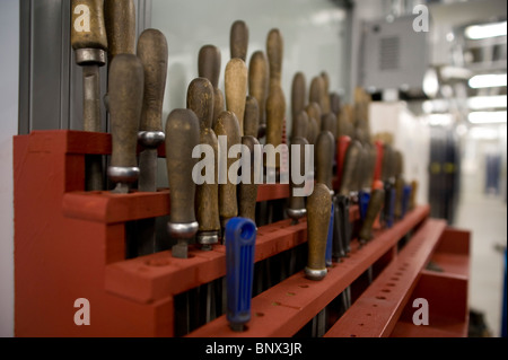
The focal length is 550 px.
Who's closer to the camera, the point at [213, 63] or the point at [18, 82]? It looks like the point at [18, 82] is nearer.
Who's closer to the camera, the point at [124, 70] or the point at [28, 110]? It looks like the point at [124, 70] is nearer.
What is the depth value of the blue plastic handle located at [239, 270]? The depth is 52.9 cm.
Can you tell how far the worn wooden handle located at [182, 163] is from the camera? Somewhere near 54.2 cm.
need distance the point at [18, 82] to the worn wooden handle located at [182, 163] The distance is about 21.5 cm.
Could you work out the distance between the point at [124, 70] and the blue plastic handle located at [239, 270]? Looks like 21.9 cm.
